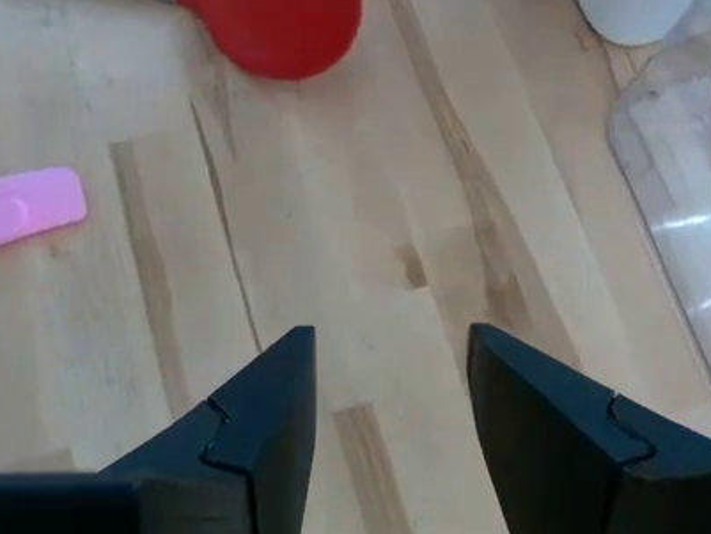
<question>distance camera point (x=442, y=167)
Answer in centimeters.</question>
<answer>29.8 centimeters</answer>
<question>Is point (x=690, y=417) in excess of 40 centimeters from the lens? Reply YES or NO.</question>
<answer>NO</answer>
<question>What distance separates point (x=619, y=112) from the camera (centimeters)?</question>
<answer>31.9 centimeters</answer>
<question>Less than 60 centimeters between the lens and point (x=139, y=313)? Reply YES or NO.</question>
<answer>YES</answer>
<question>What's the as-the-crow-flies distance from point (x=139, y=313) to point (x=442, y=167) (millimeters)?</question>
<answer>164 millimeters</answer>
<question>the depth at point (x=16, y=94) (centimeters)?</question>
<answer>28.0 centimeters</answer>
